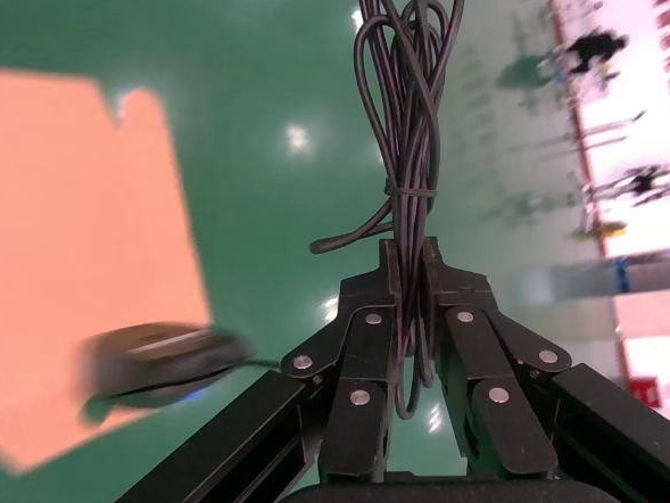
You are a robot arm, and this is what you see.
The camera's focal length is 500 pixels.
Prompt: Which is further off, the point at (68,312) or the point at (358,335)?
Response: The point at (68,312).

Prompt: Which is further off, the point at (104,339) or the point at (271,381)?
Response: The point at (104,339).

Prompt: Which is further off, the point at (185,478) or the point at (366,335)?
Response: The point at (366,335).

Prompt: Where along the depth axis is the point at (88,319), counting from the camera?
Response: About 461mm.

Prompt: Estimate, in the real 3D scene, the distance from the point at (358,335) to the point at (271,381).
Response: About 23mm.

